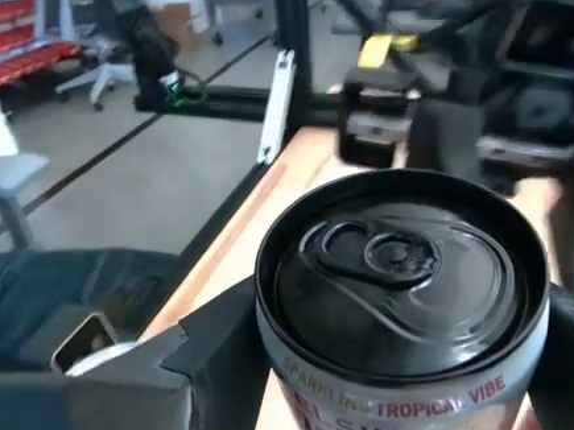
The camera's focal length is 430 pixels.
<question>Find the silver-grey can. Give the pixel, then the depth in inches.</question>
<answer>[401, 306], 3 inches</answer>
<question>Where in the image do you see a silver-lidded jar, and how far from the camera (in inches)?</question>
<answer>This photo doesn't show any silver-lidded jar.</answer>
